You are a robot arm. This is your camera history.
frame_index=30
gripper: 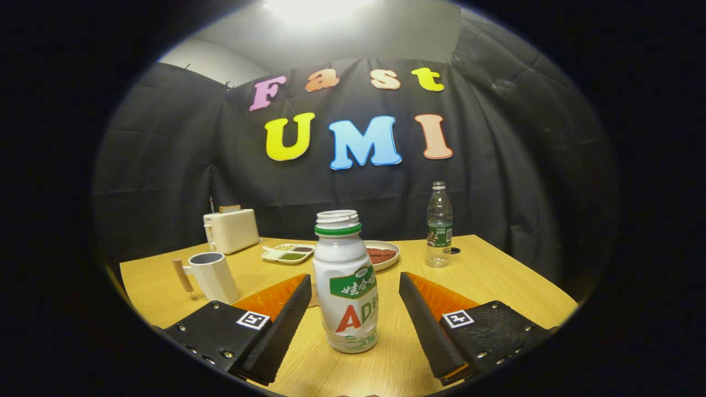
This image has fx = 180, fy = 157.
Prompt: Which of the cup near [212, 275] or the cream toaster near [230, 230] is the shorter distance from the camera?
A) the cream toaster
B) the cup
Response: B

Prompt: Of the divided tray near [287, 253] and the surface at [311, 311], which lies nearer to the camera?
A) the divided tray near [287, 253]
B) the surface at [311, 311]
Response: B

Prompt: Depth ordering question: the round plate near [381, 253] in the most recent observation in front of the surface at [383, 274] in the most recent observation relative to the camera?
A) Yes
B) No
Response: B

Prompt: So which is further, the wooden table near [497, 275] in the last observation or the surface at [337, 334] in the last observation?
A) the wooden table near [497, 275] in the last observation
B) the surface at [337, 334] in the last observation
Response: A

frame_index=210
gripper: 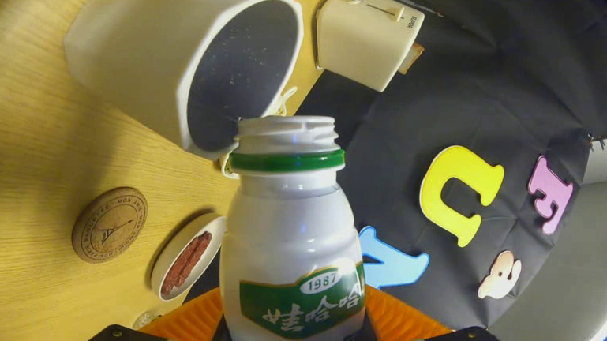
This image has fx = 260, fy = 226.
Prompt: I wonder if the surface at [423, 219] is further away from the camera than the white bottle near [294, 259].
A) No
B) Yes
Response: B

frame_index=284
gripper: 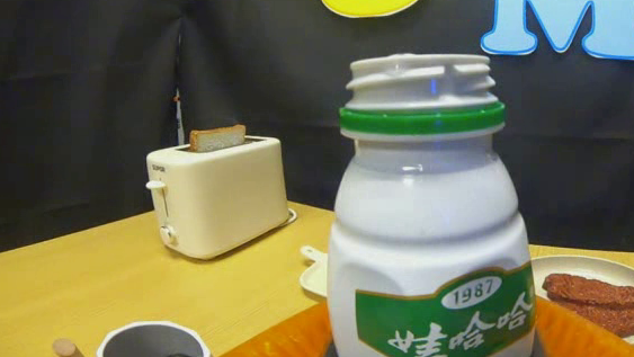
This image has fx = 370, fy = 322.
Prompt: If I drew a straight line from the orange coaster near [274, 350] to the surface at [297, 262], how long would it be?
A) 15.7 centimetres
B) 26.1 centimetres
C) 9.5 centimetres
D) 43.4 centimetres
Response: D

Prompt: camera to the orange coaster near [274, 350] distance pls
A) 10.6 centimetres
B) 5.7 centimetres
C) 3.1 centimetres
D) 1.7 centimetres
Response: A

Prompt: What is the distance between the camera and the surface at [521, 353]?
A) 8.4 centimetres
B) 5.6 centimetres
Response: A

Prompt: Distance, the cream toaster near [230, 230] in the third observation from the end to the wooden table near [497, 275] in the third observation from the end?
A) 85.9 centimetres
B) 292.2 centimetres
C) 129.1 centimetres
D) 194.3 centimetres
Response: A

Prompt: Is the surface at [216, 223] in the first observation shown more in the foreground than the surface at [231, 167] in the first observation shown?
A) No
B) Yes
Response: B

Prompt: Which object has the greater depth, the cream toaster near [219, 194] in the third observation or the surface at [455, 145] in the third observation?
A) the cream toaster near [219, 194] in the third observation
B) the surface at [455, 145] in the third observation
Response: A

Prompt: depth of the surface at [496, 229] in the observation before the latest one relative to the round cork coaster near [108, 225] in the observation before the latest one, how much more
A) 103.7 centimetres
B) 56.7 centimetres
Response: B

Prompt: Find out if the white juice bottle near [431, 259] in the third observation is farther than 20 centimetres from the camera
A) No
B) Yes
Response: A

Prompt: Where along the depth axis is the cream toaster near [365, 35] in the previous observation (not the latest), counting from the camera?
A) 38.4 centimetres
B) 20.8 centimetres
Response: A

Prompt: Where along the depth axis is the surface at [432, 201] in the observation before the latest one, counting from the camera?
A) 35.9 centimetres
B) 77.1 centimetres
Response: B

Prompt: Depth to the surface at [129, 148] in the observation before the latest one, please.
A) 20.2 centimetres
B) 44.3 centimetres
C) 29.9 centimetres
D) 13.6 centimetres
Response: A

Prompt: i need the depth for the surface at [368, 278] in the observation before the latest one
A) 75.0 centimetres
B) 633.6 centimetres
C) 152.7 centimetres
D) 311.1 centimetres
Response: A

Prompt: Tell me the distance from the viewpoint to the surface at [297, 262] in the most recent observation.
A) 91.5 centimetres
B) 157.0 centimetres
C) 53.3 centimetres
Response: C

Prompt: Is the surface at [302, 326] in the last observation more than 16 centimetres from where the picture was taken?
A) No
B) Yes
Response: A

